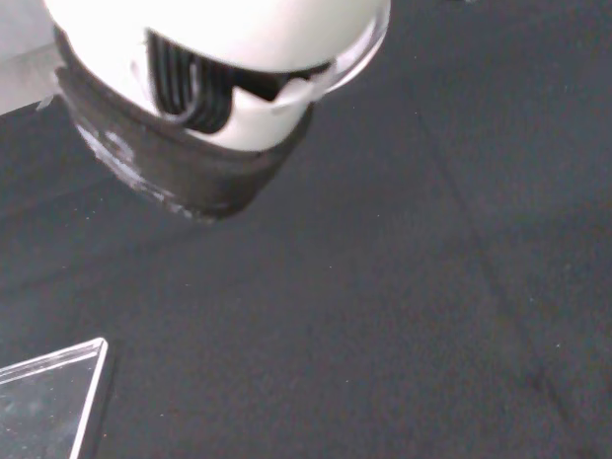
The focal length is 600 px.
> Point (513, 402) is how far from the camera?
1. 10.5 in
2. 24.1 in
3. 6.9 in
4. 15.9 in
1
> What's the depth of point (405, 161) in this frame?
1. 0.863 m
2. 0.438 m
2
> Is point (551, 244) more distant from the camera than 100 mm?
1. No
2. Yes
2
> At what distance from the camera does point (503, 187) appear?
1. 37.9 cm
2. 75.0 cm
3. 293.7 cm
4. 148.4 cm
1
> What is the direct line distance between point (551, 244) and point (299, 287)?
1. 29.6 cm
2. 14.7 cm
2
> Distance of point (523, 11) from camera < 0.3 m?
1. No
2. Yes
1
